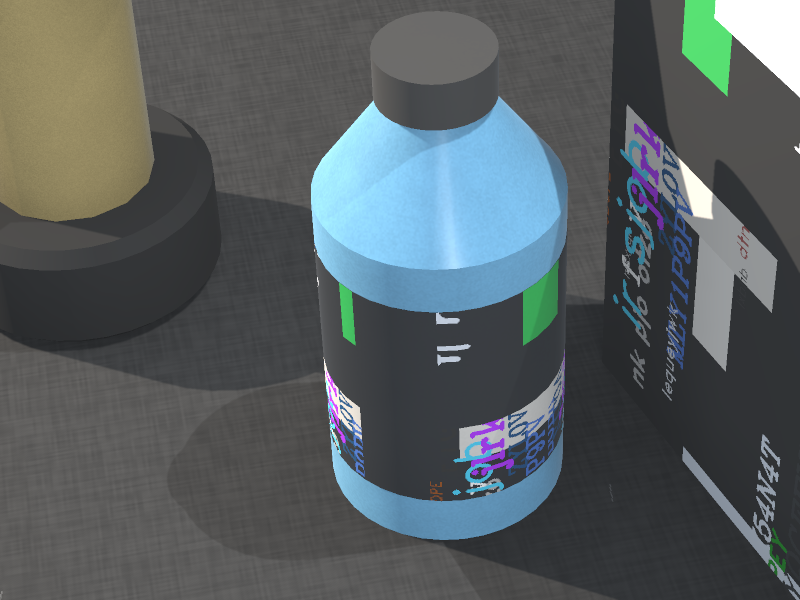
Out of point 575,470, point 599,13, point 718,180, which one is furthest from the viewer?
point 599,13

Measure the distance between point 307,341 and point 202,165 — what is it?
6.2 cm

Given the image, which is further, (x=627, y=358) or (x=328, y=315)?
(x=627, y=358)

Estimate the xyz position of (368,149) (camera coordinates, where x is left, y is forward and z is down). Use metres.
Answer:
(0.007, 0.500, -0.036)

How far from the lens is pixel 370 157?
49.9 centimetres

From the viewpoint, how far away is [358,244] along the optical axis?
0.501m

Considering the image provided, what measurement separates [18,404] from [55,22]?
112 mm

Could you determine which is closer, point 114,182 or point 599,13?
point 114,182

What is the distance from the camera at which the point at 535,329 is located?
20.49 inches

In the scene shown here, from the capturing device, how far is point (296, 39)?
2.411 feet

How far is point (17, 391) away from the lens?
0.606 m

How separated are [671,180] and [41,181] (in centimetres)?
18.5

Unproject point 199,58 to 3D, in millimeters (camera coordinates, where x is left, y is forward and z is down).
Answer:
(69, 728, -83)

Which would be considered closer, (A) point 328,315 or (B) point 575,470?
(A) point 328,315

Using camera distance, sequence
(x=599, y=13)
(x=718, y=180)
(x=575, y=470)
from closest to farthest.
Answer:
1. (x=718, y=180)
2. (x=575, y=470)
3. (x=599, y=13)

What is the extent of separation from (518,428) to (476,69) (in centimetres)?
10.2

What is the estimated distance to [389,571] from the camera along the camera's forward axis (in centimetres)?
55.0

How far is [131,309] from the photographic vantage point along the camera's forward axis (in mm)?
613

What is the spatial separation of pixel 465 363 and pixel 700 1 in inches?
4.10

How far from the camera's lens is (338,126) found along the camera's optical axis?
2.283 feet

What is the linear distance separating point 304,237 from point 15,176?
0.318 feet

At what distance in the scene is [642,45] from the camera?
518 millimetres

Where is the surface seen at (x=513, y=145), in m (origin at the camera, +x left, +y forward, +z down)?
(-0.027, 0.501, -0.037)
